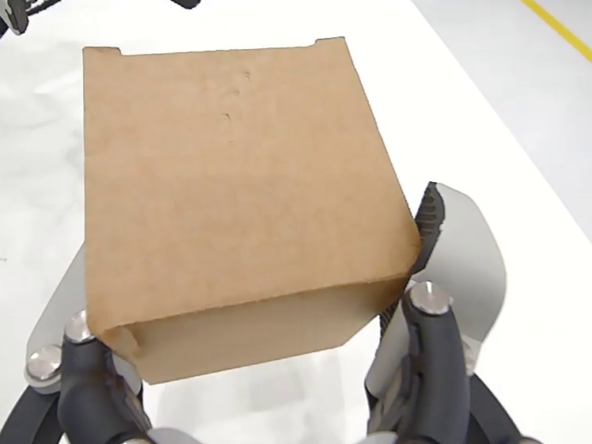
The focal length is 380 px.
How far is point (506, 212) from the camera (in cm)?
32.2
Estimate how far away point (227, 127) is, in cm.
10.1
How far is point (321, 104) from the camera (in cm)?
10.9
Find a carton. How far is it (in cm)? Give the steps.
Position in the image: (233, 174)
Edges: (85, 216), (407, 204)
Size in pixels = sqrt((407 - 85)**2 + (216 - 204)**2) = 322 px
Actual size ~ 7.7 cm
Depth = focal length * actual size / size in pixels = 380 * 7.7 / 322 = 9.1 cm
